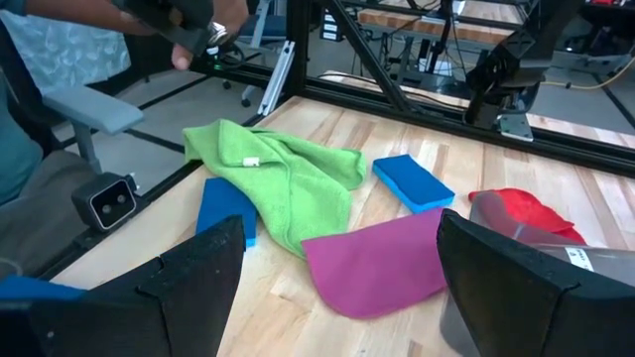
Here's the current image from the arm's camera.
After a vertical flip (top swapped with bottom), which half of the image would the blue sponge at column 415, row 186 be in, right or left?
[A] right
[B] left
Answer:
[A] right
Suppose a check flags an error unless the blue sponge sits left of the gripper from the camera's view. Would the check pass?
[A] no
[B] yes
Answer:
[A] no
